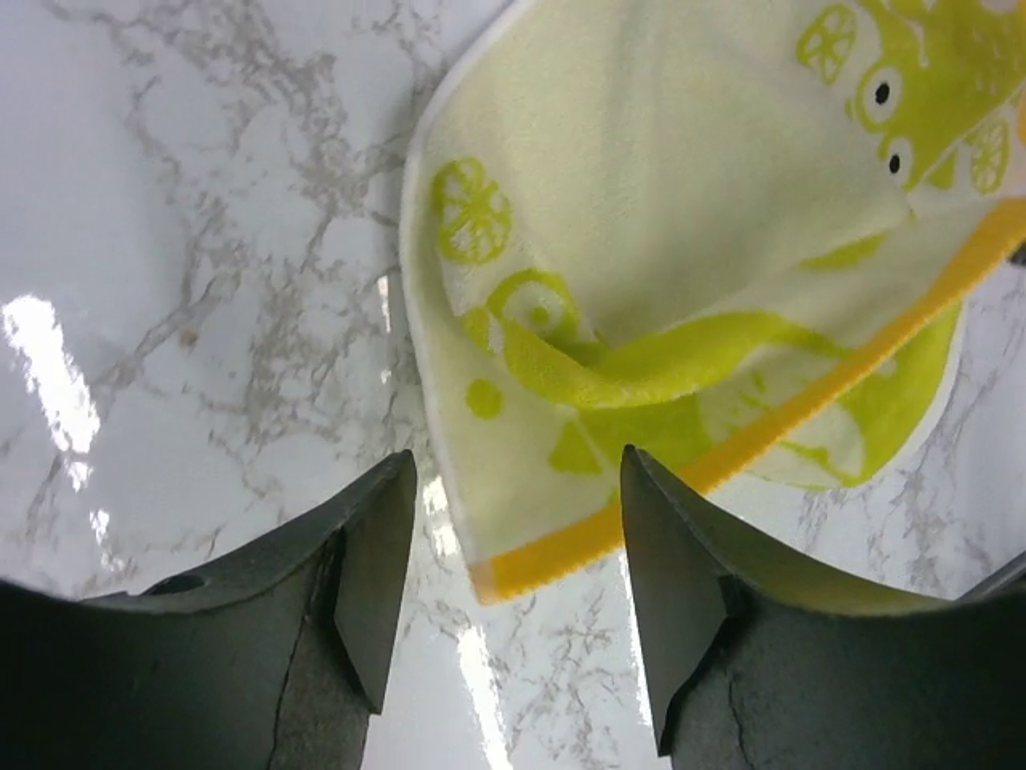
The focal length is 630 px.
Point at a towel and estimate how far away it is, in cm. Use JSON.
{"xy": [699, 225], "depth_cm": 25.6}
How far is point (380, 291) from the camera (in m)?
0.20
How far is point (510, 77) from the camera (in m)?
0.20
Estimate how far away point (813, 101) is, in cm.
27.2
